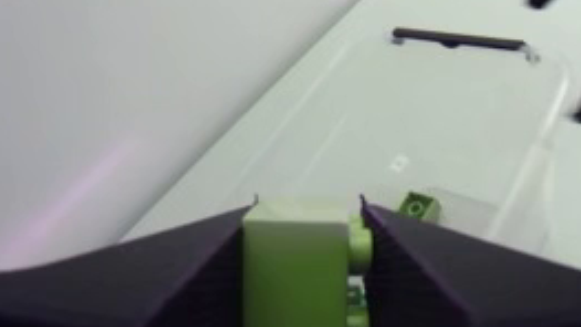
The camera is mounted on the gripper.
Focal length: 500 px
Q: Which one is farther, camera-wise: the lime brick at <294, 303> or the spot at pixel <60, 82>?
A: the spot at pixel <60, 82>
Q: Quick one: depth of the spot at pixel <270, 314>? Use cm. No need to be exact.
A: 9 cm
Q: distance camera the spot at pixel <358, 264>
Use cm. No need to be exact.
A: 10 cm
Q: How much distance separates the camera from the spot at pixel <16, 197>? Use cm. No need to be exact.
A: 56 cm
